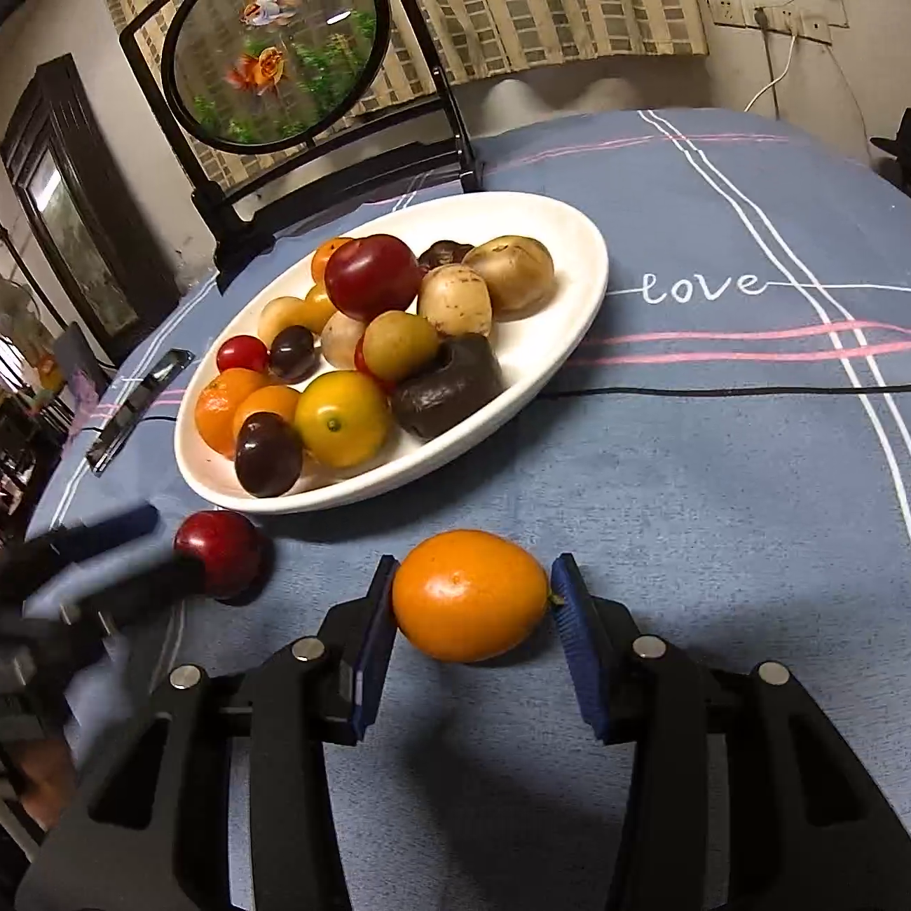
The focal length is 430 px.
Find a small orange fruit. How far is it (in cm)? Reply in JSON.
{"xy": [468, 593], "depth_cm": 9.3}
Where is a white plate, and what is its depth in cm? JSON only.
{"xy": [207, 469], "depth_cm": 18.1}
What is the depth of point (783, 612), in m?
0.09
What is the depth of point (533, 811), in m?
0.08
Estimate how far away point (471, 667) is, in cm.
11.5
